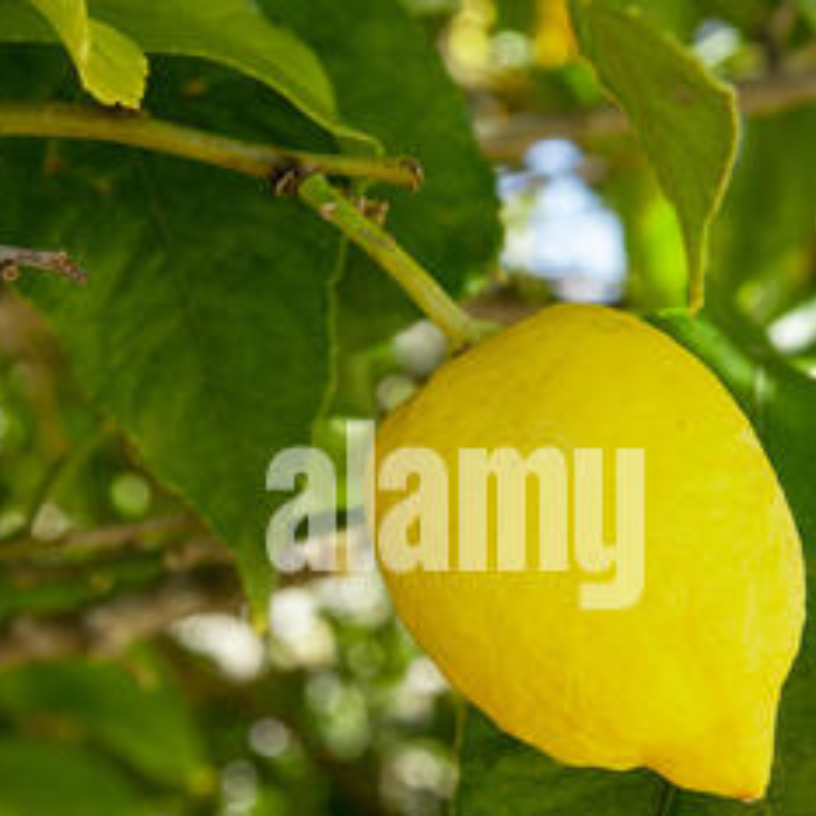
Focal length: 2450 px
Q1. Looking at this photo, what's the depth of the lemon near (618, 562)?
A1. approx. 37.9 centimetres

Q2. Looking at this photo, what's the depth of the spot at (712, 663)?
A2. approx. 38.3 centimetres

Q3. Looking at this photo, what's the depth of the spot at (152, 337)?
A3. approx. 44.7 centimetres

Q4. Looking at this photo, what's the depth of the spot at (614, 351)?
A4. approx. 38.9 centimetres

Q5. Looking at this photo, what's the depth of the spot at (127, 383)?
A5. approx. 44.8 centimetres

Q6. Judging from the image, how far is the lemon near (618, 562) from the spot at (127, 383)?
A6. approx. 11.4 centimetres

